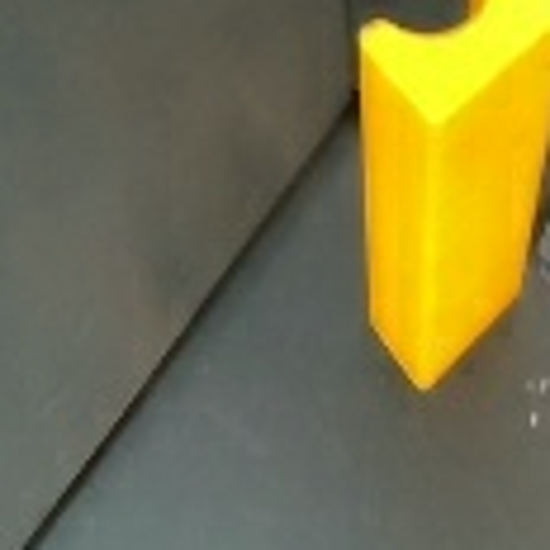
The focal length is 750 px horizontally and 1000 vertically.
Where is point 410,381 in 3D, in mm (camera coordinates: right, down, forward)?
(45, 26, 247)

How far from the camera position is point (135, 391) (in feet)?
0.821

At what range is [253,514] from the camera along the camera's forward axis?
23.6 cm

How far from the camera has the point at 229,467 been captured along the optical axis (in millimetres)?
244

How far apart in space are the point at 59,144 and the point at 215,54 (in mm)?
59

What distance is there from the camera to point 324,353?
256 mm

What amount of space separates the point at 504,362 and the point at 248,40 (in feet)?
0.407

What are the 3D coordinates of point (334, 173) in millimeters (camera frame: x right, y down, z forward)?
(23, -30, 287)

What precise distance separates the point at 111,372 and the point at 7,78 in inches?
2.97

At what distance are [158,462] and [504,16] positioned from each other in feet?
0.492

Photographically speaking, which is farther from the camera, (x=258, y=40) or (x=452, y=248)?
(x=258, y=40)

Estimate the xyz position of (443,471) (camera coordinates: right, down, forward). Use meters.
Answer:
(0.053, 0.046, 0.234)

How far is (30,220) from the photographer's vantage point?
233 mm

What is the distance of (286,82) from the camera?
27.6 centimetres

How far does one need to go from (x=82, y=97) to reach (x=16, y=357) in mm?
63

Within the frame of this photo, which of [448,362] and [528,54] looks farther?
[448,362]

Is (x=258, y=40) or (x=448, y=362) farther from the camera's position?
(x=258, y=40)

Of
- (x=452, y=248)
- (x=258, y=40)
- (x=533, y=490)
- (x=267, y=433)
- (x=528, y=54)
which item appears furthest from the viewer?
(x=258, y=40)

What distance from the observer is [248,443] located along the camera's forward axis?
0.246 metres

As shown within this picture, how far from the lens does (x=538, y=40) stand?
171 mm

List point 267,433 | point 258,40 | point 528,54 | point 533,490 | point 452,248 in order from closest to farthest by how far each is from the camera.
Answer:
point 528,54, point 452,248, point 533,490, point 267,433, point 258,40

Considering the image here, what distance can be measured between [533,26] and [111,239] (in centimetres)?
14.1

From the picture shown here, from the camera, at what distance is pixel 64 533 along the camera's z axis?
0.793ft
